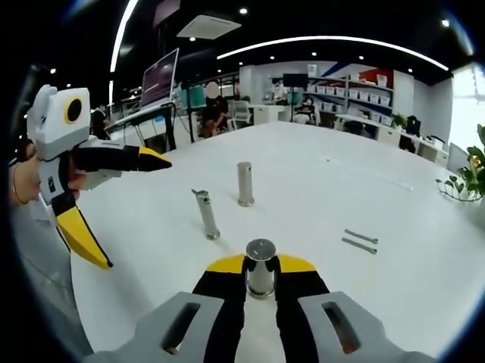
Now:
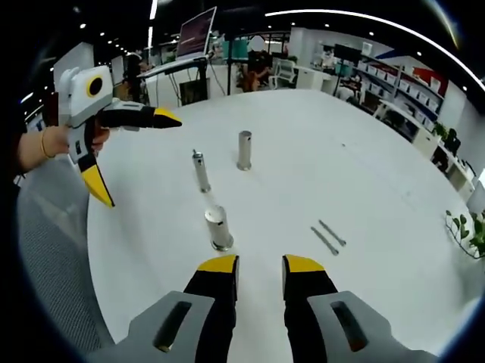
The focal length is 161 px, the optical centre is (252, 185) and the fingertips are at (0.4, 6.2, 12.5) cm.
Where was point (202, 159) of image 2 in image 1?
[208, 198]
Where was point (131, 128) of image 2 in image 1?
[112, 172]
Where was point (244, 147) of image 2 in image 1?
[245, 179]
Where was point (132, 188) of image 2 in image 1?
[123, 248]
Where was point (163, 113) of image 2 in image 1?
[149, 153]
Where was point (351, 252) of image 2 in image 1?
[386, 246]
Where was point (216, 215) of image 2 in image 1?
[264, 250]
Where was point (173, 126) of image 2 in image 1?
[162, 168]
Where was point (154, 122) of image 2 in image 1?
[140, 164]
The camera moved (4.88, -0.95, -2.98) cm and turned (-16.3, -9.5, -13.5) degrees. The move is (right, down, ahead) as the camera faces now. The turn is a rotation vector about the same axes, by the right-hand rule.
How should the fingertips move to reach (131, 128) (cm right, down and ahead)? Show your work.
Match in image 1: (112, 172)
Lens distortion: too large to triangulate
Depth ≈ 18.1 cm
Right of the camera ≈ -18.3 cm
Down from the camera ≈ -8.6 cm
From the fingertips = (right, down, depth) - fingertips = (-18.3, -8.6, 18.1) - (0.4, 6.2, 12.5) = (-18.7, -14.8, 5.6) cm
Between the fingers? no
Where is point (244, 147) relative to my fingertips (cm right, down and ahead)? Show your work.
Match in image 1: (245, 179)
Lens distortion: small
With the camera's turn undone = (245, 179) rotated by (16.3, 9.5, 13.5) degrees = (279, 133)
Shift in x = 279 - 244 = 35 px
Pixels from centre = 279 - 252 = 27 px
Depth = (focal length · move right - pixels from centre · move ahead) / shift = (161 · 4.88 - 27 · (-2.98)) / 35 = (785.68 - (-80.46)) / 35 = 866.14 / 35 = 24.7 cm
Right of the camera ≈ -1.2 cm
Down from the camera ≈ -6.0 cm
From the fingertips = (right, down, depth) - fingertips = (-1.2, -6.0, 24.7) - (0.4, 6.2, 12.5) = (-1.6, -12.2, 12.2) cm
Between the fingers? no
